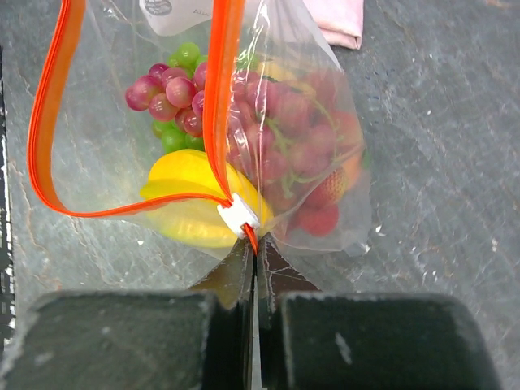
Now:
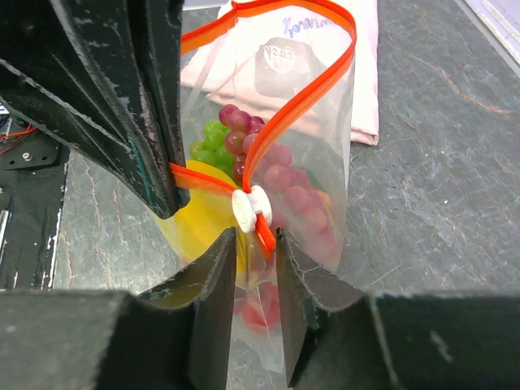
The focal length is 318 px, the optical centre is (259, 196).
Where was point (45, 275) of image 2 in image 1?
[1, 209]
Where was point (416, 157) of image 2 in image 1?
[402, 62]
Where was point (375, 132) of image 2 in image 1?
[358, 33]
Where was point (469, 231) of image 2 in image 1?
[449, 143]
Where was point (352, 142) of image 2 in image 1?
[331, 46]
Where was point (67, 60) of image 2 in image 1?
moved
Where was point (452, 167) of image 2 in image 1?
[439, 73]
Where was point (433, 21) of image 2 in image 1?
out of view
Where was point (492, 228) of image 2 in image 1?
[473, 139]
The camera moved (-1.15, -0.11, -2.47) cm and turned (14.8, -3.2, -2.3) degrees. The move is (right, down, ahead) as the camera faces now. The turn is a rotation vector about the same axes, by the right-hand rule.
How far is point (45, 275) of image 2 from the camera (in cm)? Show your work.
In image 1: (1, 209)
Lens distortion: small
With the camera's turn undone = (1, 209) rotated by (-14.8, 3.2, 2.3) degrees = (18, 281)
Disparity in x = 18 - 45 = -27 px
Pixels from centre = 18 - 259 = -241 px
Depth = (focal length * move right - pixels from centre * move ahead) / disparity = (318 * (-1.15) - (-241) * (-2.47)) / (-27) = (-365.7 - 595.27) / (-27) = -960.97 / (-27) = 35.6 cm
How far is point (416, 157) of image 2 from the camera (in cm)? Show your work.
In image 1: (402, 62)
Lens distortion: small
With the camera's turn undone = (402, 62) rotated by (-14.8, 3.2, 2.3) degrees = (417, 155)
Disparity in y = 155 - 157 = -2 px, too small to triangulate
Depth ≈ 43.1 cm
